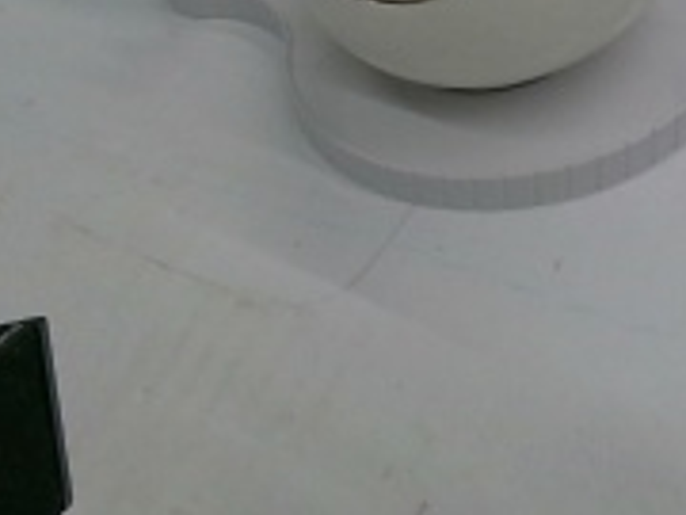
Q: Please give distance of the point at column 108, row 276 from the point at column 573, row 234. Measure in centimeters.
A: 16.0
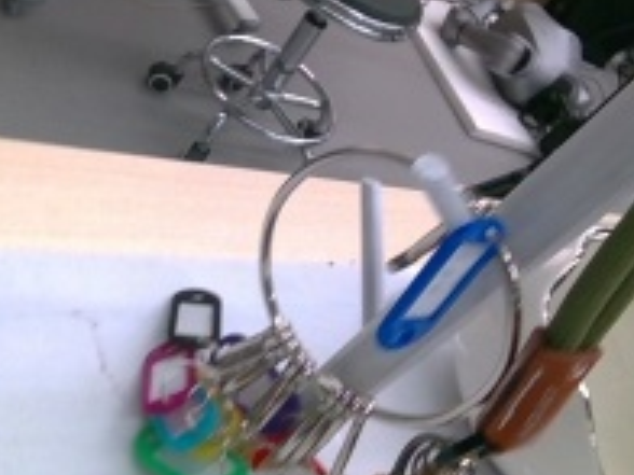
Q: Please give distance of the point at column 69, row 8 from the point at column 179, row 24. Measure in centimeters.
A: 29.0
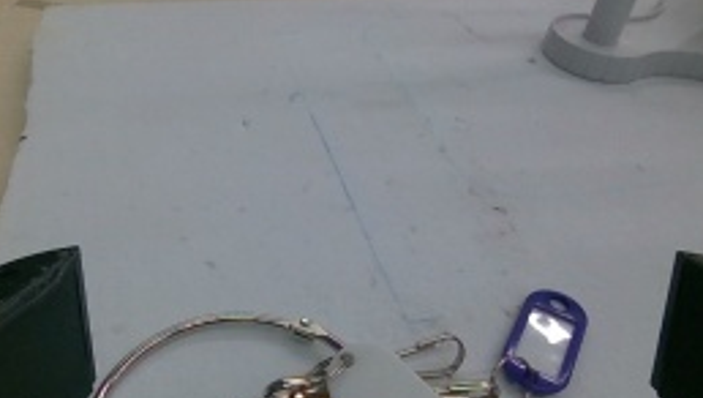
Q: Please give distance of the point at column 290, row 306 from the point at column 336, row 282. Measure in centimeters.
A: 2.0
